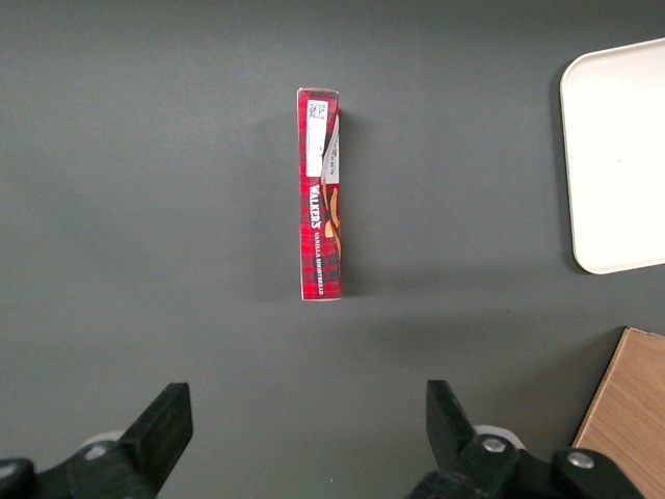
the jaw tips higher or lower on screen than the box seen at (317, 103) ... Lower.
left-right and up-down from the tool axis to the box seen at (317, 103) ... Left by 0.4 centimeters, then up by 15.9 centimeters.
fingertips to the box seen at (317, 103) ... 30.0 centimeters.
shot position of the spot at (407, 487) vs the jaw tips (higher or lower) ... Lower.
